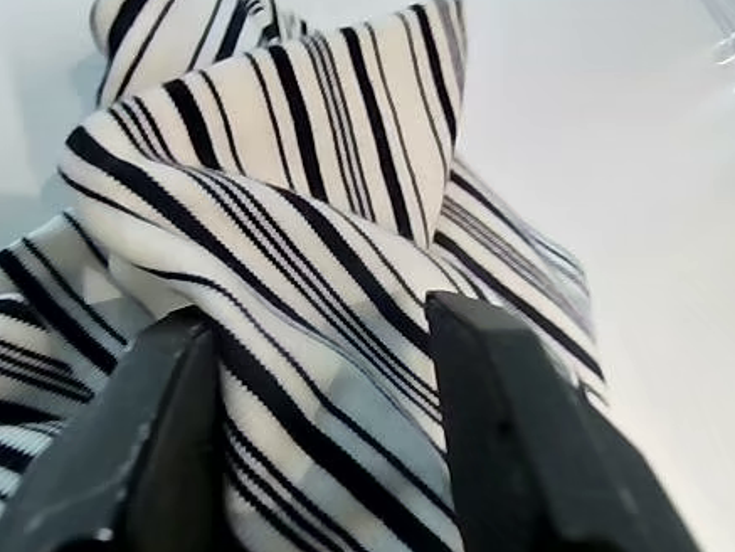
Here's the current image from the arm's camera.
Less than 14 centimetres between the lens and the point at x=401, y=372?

Yes.

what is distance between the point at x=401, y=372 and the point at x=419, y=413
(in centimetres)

0.9 centimetres.

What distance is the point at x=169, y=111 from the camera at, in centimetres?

10.3 centimetres.

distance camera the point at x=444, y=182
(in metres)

0.146 metres.

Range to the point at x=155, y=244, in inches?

3.5 inches.

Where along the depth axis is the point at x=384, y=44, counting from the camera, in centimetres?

13.6 centimetres.

